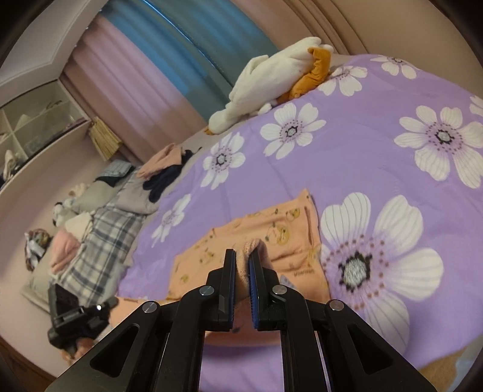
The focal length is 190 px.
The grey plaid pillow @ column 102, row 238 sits 81 cm from the camera.
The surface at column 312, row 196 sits 33 cm from the camera.
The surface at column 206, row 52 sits 101 cm from the camera.
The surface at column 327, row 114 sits 49 cm from the camera.
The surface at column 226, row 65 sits 109 cm from the camera.
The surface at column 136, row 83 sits 119 cm from the camera.
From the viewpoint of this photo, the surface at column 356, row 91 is 44 cm away.
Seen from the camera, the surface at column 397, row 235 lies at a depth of 17 cm.
